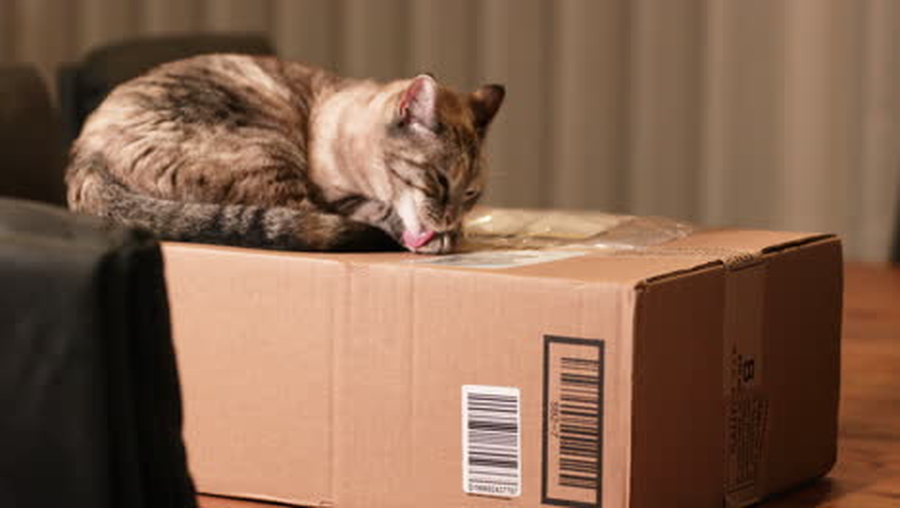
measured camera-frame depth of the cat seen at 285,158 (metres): 1.62
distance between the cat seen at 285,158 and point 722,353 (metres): 0.41
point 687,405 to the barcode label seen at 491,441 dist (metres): 0.14
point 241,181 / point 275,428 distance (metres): 0.23
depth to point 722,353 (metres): 1.43
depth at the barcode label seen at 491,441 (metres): 1.39
